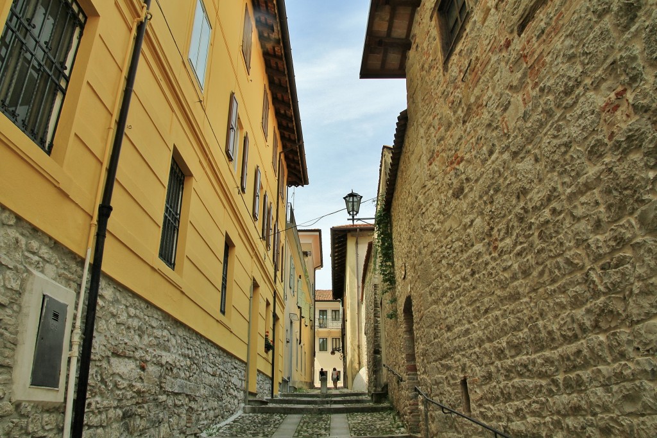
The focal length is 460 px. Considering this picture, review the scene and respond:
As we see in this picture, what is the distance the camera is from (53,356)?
3111 millimetres

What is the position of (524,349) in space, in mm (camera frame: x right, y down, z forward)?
(1532, 1021, 3604)

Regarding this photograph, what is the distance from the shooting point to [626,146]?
255 centimetres

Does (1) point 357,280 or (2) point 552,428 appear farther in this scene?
(1) point 357,280

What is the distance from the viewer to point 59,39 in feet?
11.6

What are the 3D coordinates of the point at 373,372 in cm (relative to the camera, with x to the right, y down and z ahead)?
(132, 453, 1365)

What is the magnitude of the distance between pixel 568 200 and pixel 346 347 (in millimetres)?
22932

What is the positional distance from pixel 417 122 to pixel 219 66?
3.49 m

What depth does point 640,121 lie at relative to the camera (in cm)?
246

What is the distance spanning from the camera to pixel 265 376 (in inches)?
451

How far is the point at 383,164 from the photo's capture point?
11.1 metres

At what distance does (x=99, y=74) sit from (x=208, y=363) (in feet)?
14.3

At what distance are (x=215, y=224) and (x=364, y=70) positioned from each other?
4231 mm

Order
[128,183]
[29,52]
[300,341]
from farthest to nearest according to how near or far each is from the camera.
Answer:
[300,341]
[128,183]
[29,52]

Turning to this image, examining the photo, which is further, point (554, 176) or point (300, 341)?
point (300, 341)

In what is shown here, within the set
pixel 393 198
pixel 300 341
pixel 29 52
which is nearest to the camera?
pixel 29 52

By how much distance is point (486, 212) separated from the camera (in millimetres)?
4355

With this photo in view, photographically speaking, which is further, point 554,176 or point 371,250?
point 371,250

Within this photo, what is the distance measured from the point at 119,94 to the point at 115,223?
1.17m

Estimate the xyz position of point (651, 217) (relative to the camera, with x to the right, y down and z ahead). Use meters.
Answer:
(1.67, -0.01, 2.38)

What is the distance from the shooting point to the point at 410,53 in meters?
7.77

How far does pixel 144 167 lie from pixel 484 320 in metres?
3.73

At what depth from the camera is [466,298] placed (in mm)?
4852
